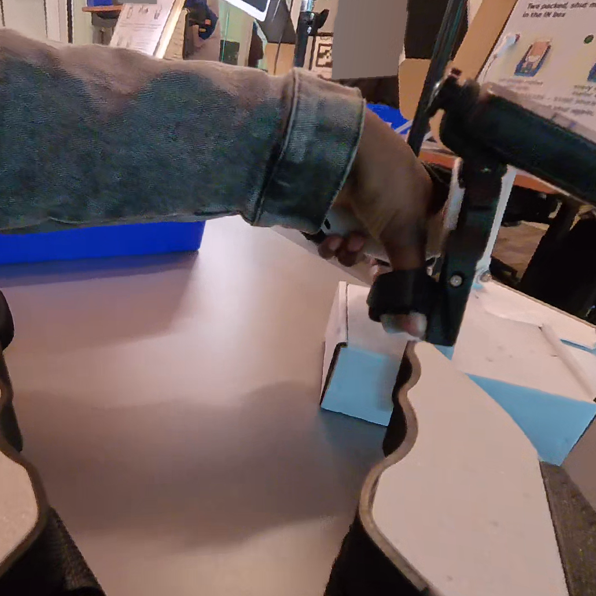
Between point (x=340, y=526) and point (x=106, y=311), the object deeper in the scene is point (x=106, y=311).
Comparing how far point (x=251, y=184) and point (x=198, y=48) are from the camera, the nearer is point (x=251, y=184).
Along the camera's viewing axis, point (x=397, y=322) is 293 mm out.
The direct distance between point (x=397, y=322) and point (x=333, y=189) works out to 86 mm.
The distance of point (x=251, y=184) from point (x=340, y=526) is about 186 mm.
When point (x=556, y=230) and point (x=333, y=189) are compared by camera distance, the farther is point (x=556, y=230).
Point (x=556, y=230) lies at a distance from point (x=106, y=311) of about 1971 mm.
